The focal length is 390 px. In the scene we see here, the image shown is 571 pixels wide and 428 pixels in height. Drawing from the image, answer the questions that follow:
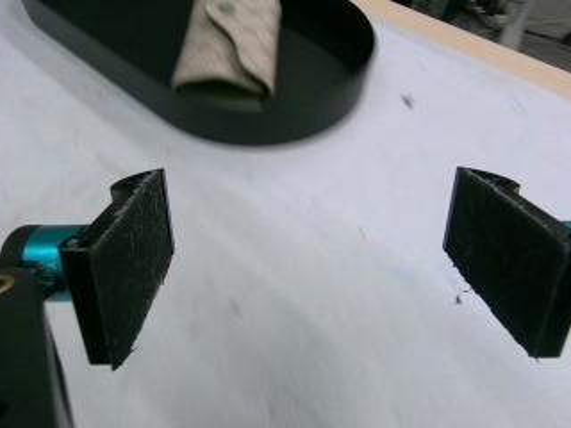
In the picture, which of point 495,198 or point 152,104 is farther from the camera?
point 152,104

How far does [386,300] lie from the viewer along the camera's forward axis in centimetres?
17.2

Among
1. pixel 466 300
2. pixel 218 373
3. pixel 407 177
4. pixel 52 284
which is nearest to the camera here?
pixel 52 284

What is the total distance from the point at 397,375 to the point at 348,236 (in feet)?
0.22

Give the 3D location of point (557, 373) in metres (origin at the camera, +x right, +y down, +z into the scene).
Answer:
(0.110, 0.065, 0.158)

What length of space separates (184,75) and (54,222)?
0.11 metres

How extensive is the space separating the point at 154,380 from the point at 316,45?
0.807 ft

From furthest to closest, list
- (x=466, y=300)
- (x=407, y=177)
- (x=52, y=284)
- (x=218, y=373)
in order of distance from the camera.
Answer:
1. (x=407, y=177)
2. (x=466, y=300)
3. (x=218, y=373)
4. (x=52, y=284)

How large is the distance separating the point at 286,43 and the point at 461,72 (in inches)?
5.04

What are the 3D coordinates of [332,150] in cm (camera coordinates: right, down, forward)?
(2.7, -3.7, 22.5)

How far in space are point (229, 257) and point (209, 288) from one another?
0.056 ft

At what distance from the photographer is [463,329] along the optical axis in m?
0.17

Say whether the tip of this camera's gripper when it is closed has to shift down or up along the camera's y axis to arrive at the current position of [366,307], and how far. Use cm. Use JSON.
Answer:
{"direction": "down", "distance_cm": 3.4}

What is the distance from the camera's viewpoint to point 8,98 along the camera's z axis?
23.4 cm

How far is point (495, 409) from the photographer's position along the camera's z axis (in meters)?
0.15

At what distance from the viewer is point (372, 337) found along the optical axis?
162mm

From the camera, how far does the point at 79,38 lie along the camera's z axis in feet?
0.79

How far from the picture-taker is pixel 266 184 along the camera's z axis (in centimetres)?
20.7

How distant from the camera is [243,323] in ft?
0.53

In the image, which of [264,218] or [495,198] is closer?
[495,198]

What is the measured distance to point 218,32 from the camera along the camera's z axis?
23.6 centimetres

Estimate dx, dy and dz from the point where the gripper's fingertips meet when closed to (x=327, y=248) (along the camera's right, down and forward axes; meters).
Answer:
(0.013, 0.010, 0.074)

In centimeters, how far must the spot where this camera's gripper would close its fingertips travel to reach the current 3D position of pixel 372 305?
7.4

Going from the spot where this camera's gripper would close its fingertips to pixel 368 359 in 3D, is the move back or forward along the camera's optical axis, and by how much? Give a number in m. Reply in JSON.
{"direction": "forward", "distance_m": 0.044}

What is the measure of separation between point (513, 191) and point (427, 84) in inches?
7.89

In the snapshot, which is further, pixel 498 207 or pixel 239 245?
pixel 239 245

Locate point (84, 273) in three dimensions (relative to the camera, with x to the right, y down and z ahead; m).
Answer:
(-0.037, 0.011, 0.071)
